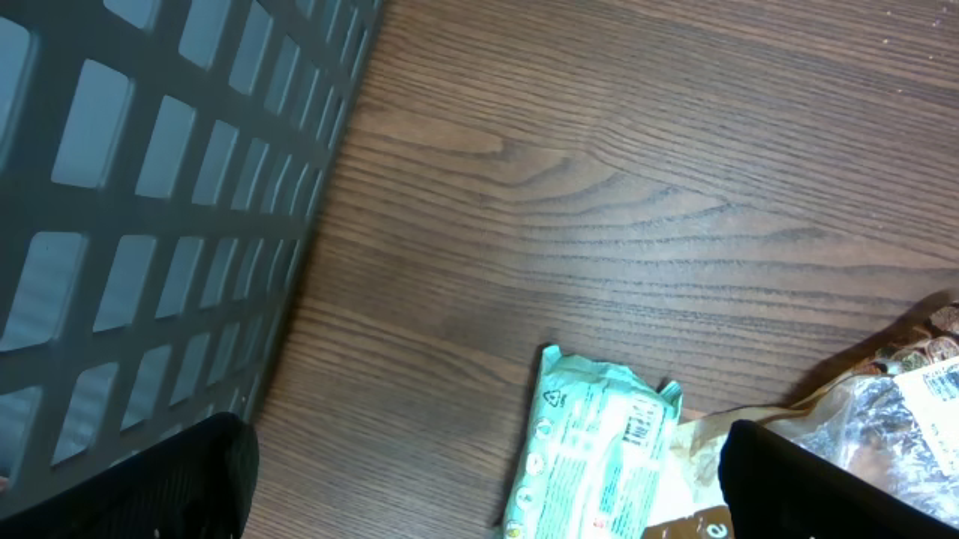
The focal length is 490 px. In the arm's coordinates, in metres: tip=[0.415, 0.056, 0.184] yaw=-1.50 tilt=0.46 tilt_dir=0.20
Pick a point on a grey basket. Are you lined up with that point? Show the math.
Grey basket: at (177, 99)
Spot straight below the gripper: (500, 328)
Gap right in the image ≈ -0.078 m
Gap up in the image ≈ 0.076 m
Image right, in the arm's axes = (cos(yaw), sin(yaw)) = (cos(-1.50), sin(-1.50)) = (0.071, -0.997)
Image up, in the arm's axes = (-sin(yaw), cos(yaw)) = (0.997, 0.071)
Move = gap right × image right + gap up × image up = -0.078 × (0.071, -0.997) + 0.076 × (0.997, 0.071) = (0.070, 0.083) m
New position = tip + move = (0.415, 0.056) + (0.070, 0.083) = (0.485, 0.139) m
Length of the move = √(0.070² + 0.083²) = 0.109 m
Lined up (within 0.02 m)? 0.109 ≥ 0.02, so no
